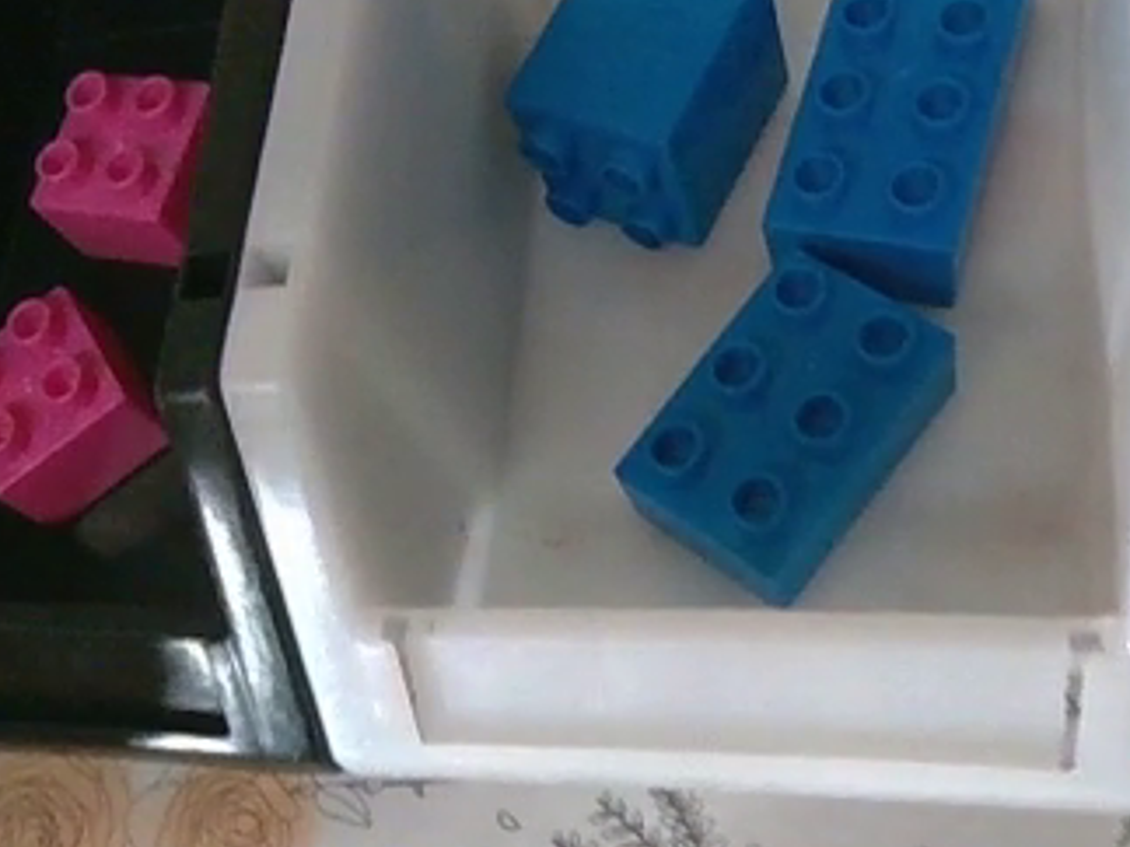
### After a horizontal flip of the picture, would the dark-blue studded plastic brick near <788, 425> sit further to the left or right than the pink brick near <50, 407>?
left

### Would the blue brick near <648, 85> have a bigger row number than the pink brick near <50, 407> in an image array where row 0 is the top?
no

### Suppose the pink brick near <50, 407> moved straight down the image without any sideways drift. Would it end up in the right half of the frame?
no

